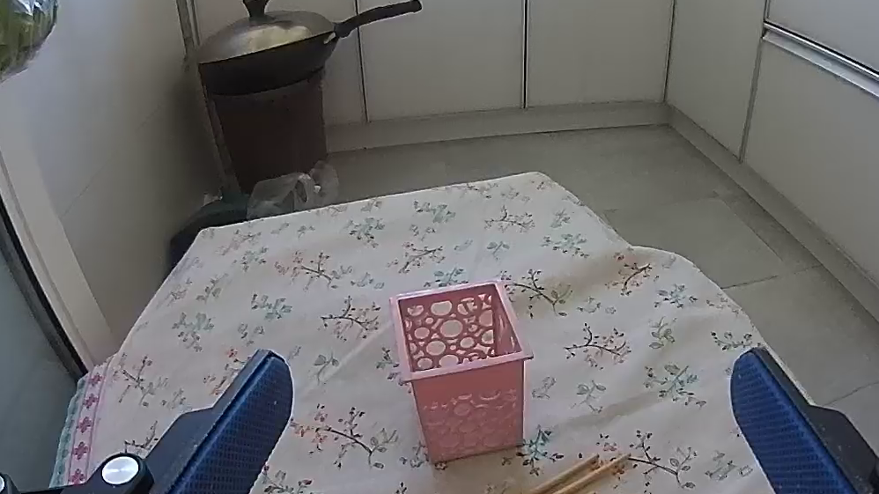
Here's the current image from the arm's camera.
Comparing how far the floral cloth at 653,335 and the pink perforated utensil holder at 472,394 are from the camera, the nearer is the pink perforated utensil holder.
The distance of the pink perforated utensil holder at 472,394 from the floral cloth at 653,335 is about 0.198 metres.
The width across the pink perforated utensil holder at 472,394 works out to 0.073 metres.
